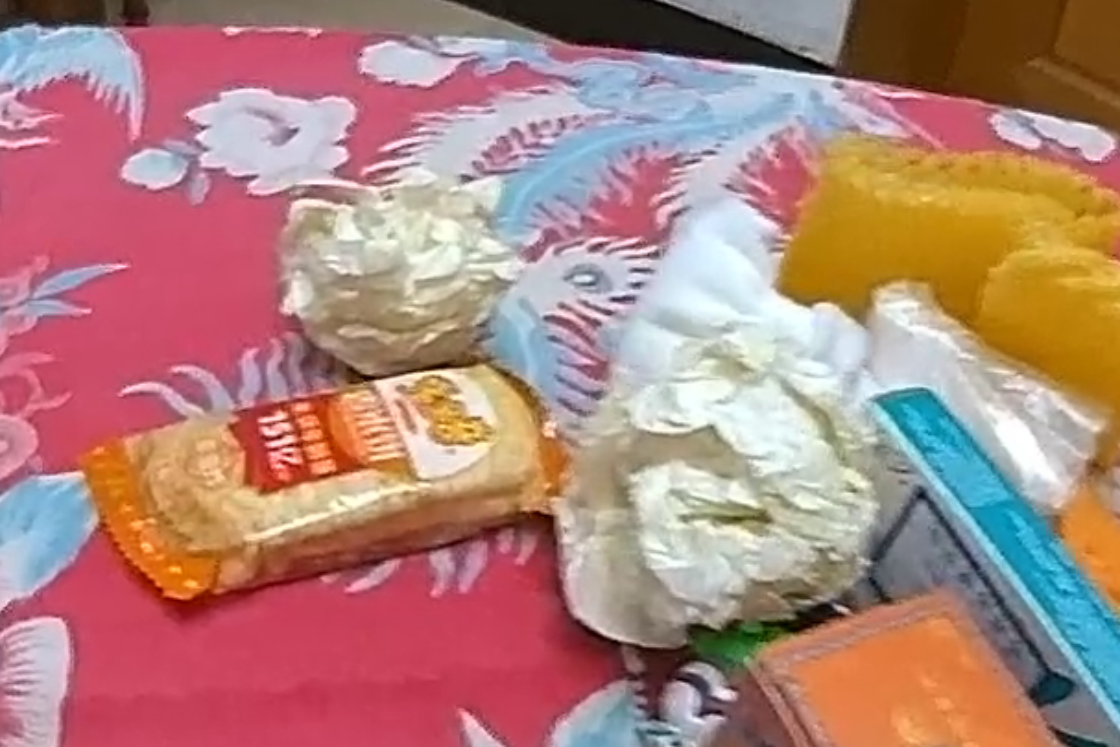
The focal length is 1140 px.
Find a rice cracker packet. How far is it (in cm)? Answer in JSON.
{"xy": [430, 458], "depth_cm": 24.3}
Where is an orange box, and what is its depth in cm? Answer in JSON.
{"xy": [860, 716], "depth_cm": 16.4}
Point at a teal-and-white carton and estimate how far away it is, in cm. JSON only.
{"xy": [964, 532], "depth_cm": 19.7}
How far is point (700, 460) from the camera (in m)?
0.201
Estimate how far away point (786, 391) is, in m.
0.200
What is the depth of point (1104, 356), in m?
0.237
